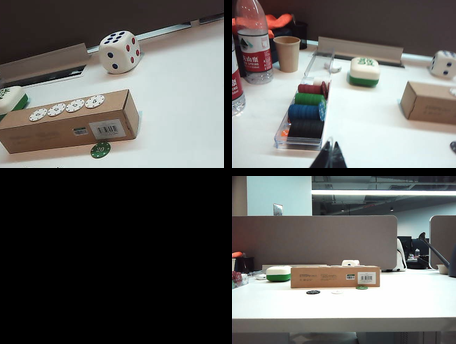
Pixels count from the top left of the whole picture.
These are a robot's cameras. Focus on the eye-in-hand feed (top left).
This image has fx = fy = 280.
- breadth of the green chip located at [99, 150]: 0.038 m
